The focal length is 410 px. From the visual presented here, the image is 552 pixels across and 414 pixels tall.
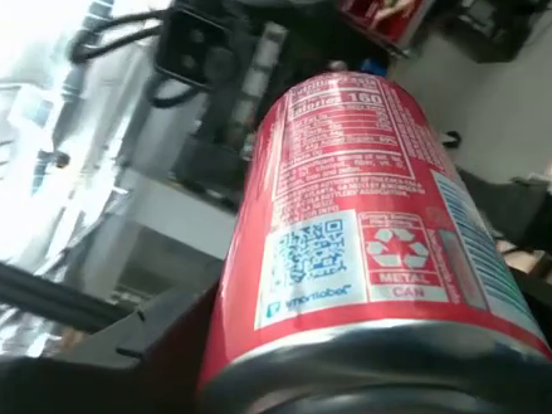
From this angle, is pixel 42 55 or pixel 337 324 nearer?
pixel 337 324

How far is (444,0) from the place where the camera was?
104.32 inches

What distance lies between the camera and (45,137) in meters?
3.588

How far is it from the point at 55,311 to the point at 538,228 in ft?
2.028

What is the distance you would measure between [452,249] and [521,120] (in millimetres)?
2453

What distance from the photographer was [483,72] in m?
2.704

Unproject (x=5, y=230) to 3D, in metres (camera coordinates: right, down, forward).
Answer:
(-2.437, 0.218, 3.899)

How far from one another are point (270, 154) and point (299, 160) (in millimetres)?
14

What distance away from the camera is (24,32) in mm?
3160

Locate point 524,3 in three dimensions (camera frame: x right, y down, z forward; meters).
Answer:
(1.554, -1.275, 2.368)

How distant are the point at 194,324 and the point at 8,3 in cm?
357.6

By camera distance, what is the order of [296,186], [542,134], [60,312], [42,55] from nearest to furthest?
1. [296,186]
2. [60,312]
3. [542,134]
4. [42,55]

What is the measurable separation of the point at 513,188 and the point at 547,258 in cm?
14.6

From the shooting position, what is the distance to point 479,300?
6.4 cm

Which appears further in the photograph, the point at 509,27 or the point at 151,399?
the point at 509,27

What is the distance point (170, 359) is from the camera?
0.069 meters

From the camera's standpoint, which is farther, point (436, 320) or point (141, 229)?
point (141, 229)

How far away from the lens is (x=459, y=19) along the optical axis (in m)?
2.428

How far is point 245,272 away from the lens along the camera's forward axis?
0.079 metres

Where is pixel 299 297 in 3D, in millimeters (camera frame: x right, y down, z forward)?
(4, 15, 67)

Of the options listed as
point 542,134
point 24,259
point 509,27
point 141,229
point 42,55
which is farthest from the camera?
point 141,229

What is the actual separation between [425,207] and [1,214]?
444.7 centimetres

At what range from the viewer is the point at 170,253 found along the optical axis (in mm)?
4947
